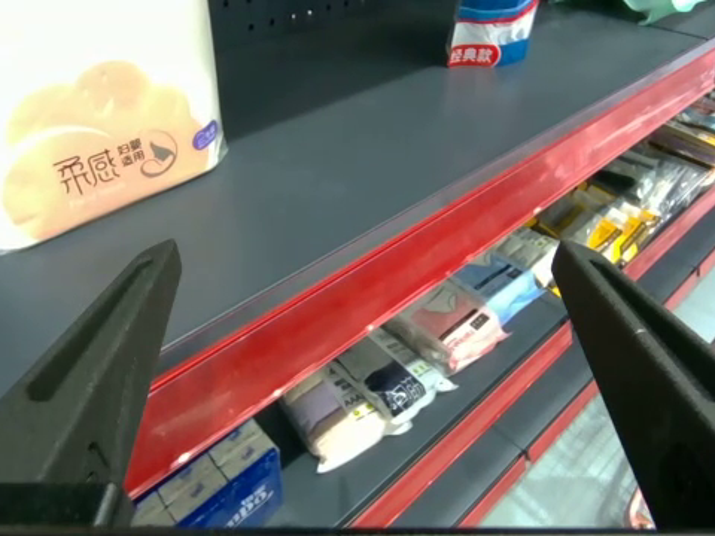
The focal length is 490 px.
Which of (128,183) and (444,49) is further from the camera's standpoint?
(444,49)

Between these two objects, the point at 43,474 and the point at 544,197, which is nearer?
the point at 43,474

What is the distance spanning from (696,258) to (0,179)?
5.545 feet

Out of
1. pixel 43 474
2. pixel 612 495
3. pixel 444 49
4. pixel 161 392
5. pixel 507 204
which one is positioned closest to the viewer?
pixel 43 474

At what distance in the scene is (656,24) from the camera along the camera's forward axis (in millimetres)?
533

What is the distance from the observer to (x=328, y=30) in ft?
1.674

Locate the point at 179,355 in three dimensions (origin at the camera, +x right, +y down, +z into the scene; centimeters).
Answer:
(-7.7, 3.8, 20.5)

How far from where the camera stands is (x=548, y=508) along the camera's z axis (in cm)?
109.0

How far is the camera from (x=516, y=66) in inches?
17.50

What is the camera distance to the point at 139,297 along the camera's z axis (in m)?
0.098

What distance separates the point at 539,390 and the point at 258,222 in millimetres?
1053

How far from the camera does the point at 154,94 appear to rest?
0.250 meters

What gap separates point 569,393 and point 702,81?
830mm

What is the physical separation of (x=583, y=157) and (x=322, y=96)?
0.681ft

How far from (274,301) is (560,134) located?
0.251 m

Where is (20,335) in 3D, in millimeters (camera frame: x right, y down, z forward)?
(-152, 31, 210)

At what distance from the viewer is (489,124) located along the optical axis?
36.0 centimetres

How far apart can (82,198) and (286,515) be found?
1.482 feet

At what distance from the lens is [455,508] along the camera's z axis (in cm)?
98.1

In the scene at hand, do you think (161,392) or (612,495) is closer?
(161,392)

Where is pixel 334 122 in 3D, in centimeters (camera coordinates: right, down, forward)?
(-1.7, -10.7, 35.9)

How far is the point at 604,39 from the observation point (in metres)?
0.499

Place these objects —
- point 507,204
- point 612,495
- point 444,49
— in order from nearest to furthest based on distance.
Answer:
1. point 507,204
2. point 444,49
3. point 612,495
